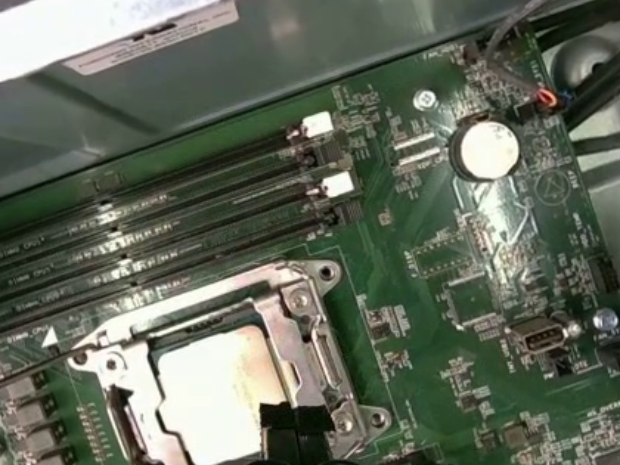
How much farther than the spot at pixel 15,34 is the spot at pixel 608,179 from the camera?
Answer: From the camera, the spot at pixel 608,179 is more distant than the spot at pixel 15,34 by 172 mm.
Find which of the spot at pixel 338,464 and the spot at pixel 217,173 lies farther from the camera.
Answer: When the spot at pixel 338,464 and the spot at pixel 217,173 are compared by camera distance, the farther is the spot at pixel 217,173.
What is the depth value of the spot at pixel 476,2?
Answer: The range from the camera to the spot at pixel 476,2 is 167 mm.
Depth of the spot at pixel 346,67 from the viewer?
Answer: The camera sees the spot at pixel 346,67 at a depth of 197 mm.
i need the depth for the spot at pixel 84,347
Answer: The spot at pixel 84,347 has a depth from the camera of 205 mm.
